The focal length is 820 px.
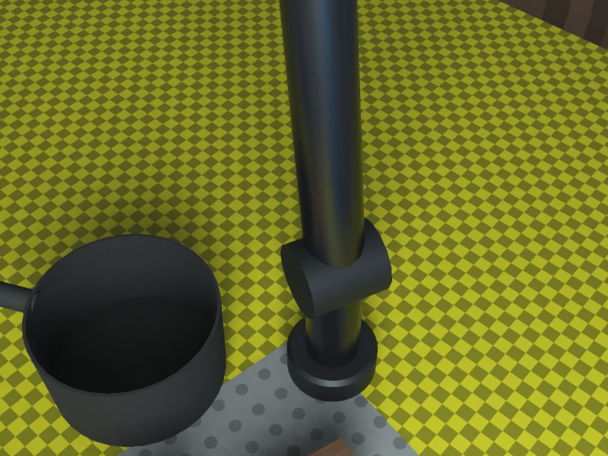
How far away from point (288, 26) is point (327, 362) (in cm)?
33.3

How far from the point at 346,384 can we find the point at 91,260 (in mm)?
264

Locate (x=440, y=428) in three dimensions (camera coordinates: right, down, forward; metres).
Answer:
(0.123, 0.180, 0.739)

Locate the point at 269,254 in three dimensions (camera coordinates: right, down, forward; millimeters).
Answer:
(-37, 28, 870)

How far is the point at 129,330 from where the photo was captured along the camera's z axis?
80.3 centimetres

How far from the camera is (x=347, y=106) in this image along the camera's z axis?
0.54 m

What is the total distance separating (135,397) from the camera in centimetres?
66.0

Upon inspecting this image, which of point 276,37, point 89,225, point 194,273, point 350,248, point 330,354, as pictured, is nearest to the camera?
point 350,248

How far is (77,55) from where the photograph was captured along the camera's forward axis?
3.578ft

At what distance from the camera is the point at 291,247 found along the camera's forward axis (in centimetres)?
64.3

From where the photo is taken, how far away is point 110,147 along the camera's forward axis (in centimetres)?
97.6

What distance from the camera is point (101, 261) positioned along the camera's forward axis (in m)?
0.78

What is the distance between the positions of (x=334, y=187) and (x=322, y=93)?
78 mm

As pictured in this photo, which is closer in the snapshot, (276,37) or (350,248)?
(350,248)

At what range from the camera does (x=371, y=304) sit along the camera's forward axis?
2.714 feet

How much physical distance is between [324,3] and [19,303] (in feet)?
1.31

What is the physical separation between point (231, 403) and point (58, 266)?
0.20 meters

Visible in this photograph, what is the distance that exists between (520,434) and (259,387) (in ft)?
0.79

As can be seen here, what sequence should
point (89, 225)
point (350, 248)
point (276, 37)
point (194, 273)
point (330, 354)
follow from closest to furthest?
1. point (350, 248)
2. point (330, 354)
3. point (194, 273)
4. point (89, 225)
5. point (276, 37)

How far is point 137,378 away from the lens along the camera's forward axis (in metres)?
0.77

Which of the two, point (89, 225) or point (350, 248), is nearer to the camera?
point (350, 248)

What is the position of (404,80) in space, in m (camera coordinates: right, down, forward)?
(0.129, -0.190, 1.054)

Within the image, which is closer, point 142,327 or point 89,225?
point 142,327
